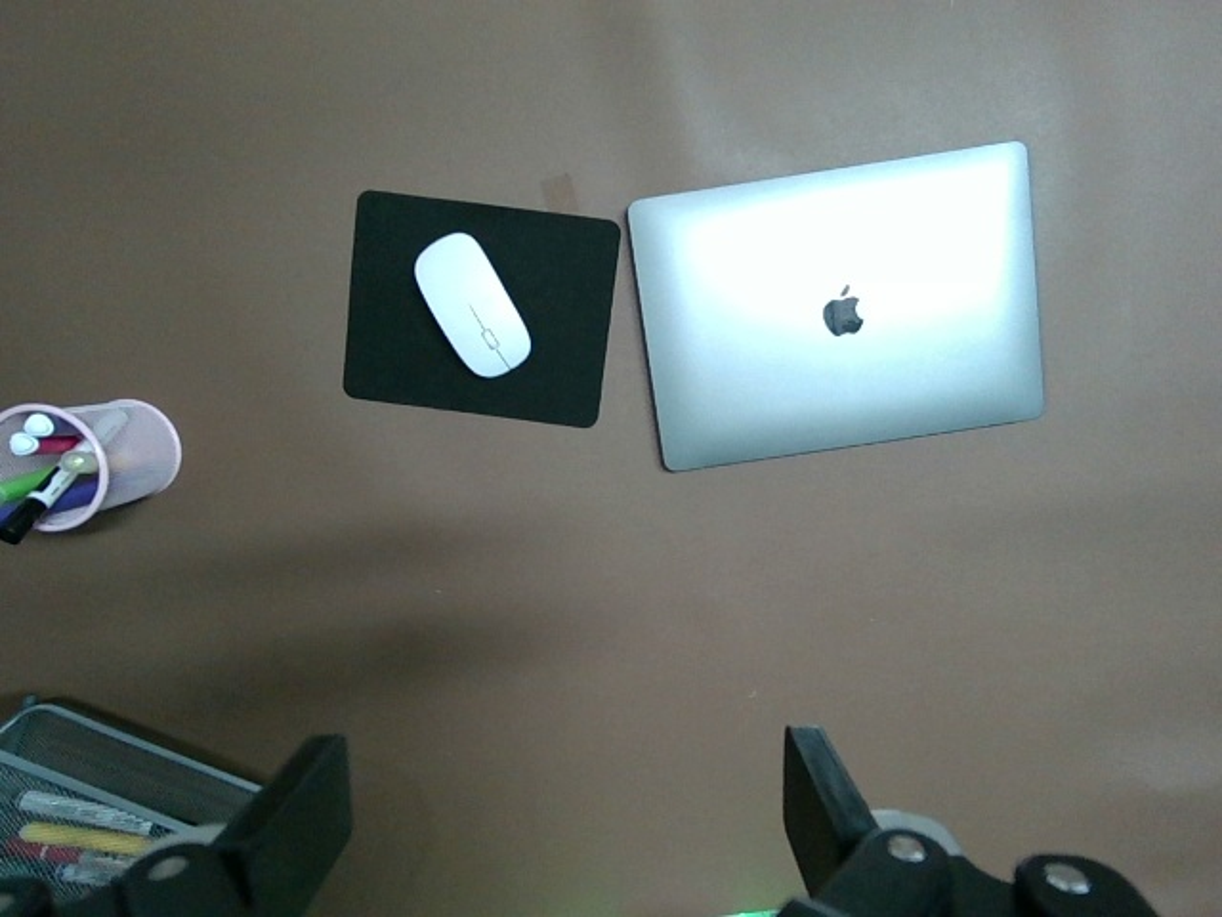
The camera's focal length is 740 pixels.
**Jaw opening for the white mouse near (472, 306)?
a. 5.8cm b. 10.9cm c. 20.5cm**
a.

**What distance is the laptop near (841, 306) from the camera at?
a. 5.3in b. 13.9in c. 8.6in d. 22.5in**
d.

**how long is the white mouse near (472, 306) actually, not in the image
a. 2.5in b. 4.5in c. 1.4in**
b.

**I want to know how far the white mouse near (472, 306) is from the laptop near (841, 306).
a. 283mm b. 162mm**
a.

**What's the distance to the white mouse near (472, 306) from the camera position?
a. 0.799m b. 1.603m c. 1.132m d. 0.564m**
d.

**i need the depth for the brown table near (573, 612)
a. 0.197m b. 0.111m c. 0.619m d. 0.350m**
c.

